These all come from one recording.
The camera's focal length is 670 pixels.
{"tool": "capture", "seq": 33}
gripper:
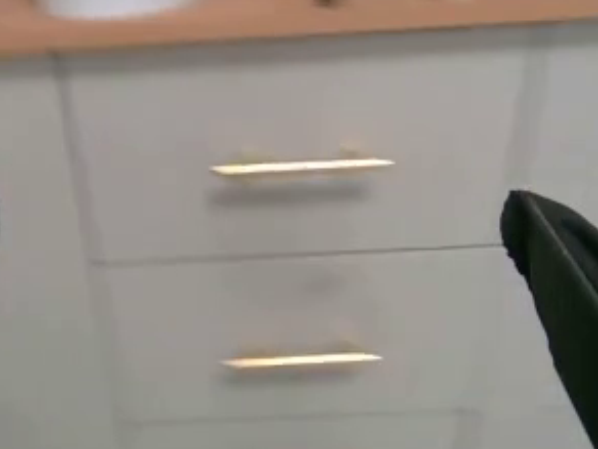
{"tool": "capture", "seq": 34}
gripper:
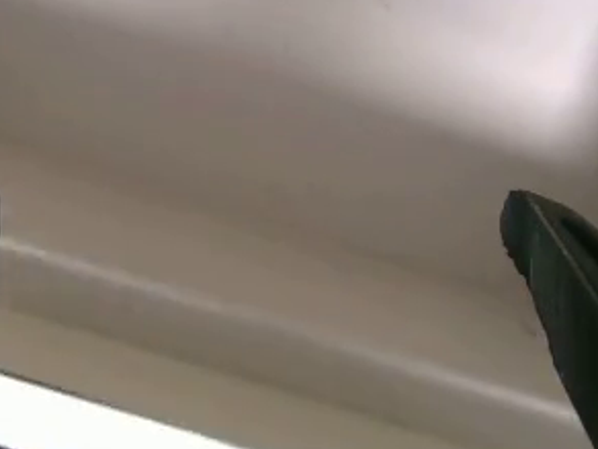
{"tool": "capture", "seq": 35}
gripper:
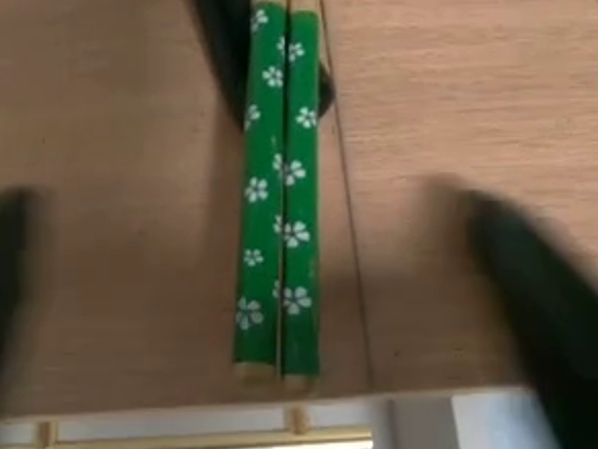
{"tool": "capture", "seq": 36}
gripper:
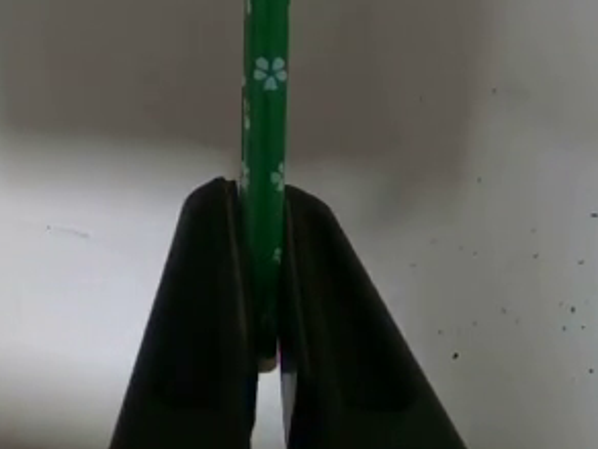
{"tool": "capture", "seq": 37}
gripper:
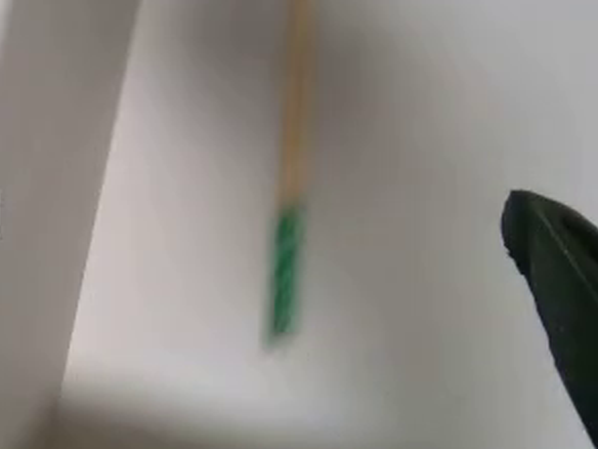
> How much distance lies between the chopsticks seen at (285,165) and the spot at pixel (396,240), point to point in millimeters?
roughly 71 mm
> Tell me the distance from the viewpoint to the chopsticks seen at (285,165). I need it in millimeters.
368 mm from the camera.
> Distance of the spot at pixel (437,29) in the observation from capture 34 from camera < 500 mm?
yes
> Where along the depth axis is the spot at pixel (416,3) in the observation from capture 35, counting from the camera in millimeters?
164 mm from the camera.
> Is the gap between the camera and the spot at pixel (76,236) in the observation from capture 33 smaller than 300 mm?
no
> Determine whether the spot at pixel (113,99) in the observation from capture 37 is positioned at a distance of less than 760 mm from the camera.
yes
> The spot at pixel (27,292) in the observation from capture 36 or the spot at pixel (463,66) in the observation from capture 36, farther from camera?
The spot at pixel (27,292) in the observation from capture 36, I'd say.
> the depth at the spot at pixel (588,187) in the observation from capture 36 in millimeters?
146 mm or so.
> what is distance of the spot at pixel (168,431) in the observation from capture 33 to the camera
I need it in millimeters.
About 787 mm from the camera.
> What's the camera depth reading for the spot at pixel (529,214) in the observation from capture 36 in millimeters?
Estimated at 149 mm.
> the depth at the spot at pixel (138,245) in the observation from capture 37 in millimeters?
It's about 374 mm away.
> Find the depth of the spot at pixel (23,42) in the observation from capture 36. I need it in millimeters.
The spot at pixel (23,42) in the observation from capture 36 sits about 129 mm away.
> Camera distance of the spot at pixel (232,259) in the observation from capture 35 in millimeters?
Approximately 134 mm.
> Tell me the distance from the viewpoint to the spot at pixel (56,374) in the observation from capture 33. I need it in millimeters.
The camera is 729 mm from the spot at pixel (56,374) in the observation from capture 33.
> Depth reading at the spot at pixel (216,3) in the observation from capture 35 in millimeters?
I'd say 149 mm.
